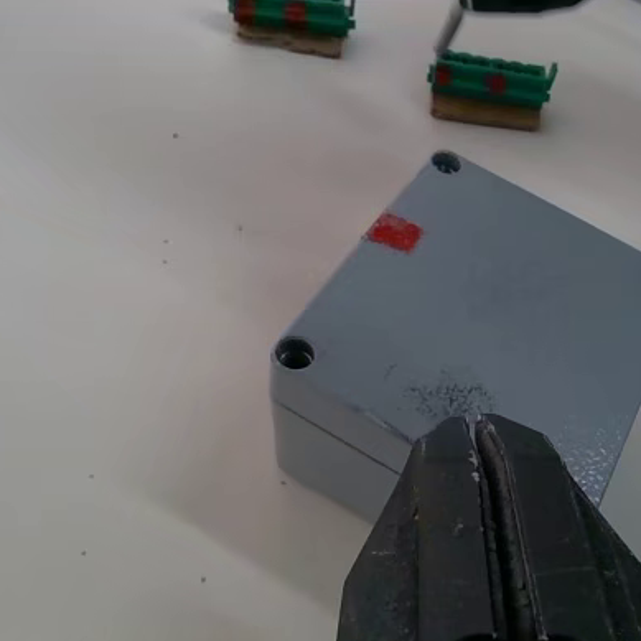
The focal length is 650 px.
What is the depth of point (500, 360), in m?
0.138
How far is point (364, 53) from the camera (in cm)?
26.7
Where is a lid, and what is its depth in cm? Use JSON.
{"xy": [509, 308], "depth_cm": 14.5}
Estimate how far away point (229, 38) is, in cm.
25.9
